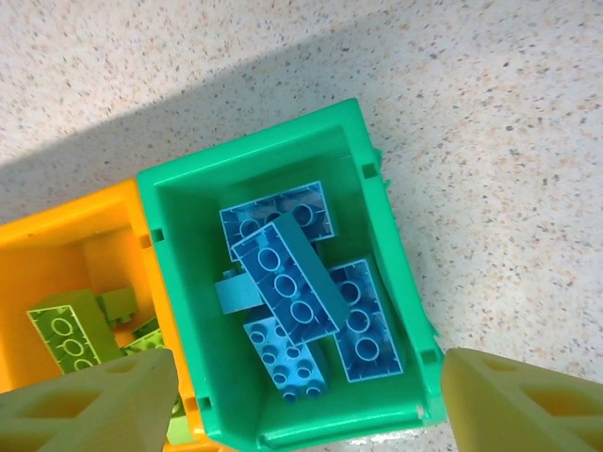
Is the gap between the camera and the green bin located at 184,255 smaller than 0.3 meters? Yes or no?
yes
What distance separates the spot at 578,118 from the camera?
0.22 meters
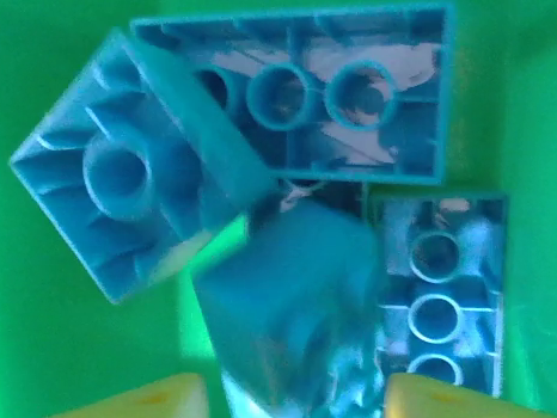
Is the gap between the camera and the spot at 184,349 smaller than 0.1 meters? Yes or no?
no
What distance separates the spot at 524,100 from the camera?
0.12 meters
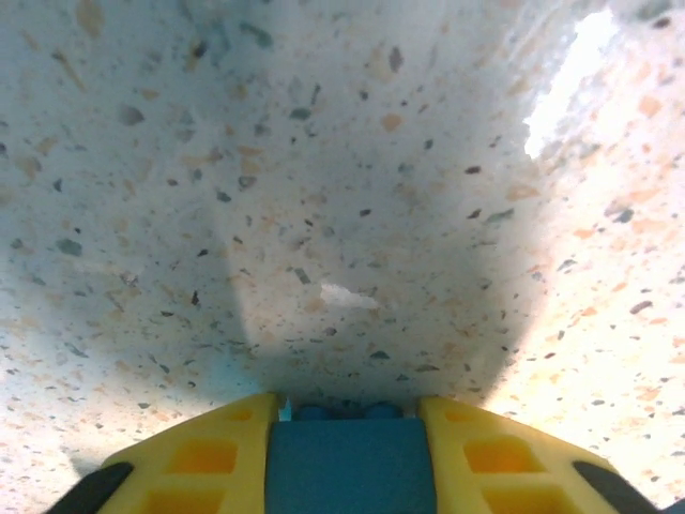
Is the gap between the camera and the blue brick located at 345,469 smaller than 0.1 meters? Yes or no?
yes
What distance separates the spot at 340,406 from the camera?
0.09 meters
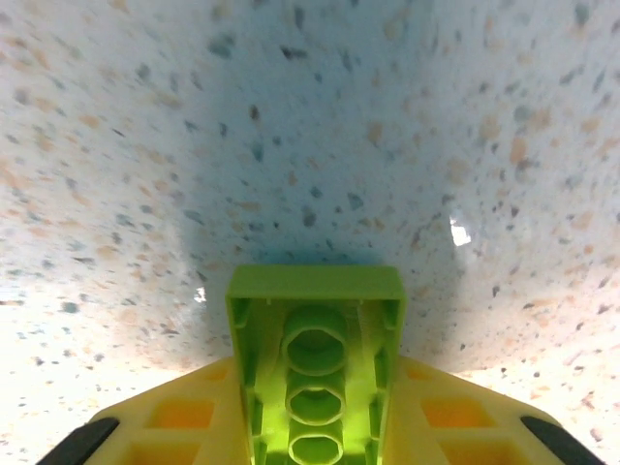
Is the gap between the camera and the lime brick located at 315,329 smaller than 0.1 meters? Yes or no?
yes
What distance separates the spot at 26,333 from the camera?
0.10 meters
